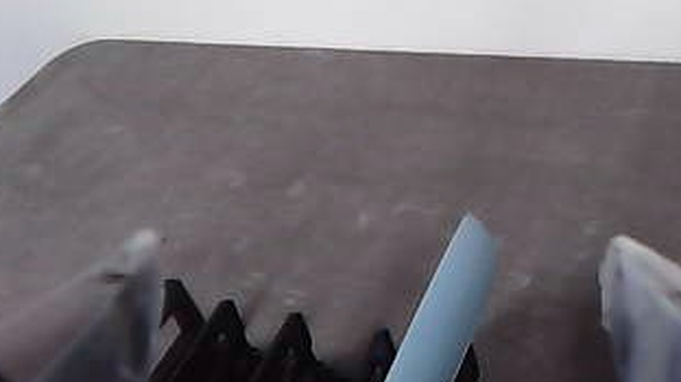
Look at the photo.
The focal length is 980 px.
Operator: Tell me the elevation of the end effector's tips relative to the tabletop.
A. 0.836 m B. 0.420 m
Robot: B
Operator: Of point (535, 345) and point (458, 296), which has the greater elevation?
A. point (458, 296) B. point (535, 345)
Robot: A
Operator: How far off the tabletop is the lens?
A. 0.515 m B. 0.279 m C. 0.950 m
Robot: A
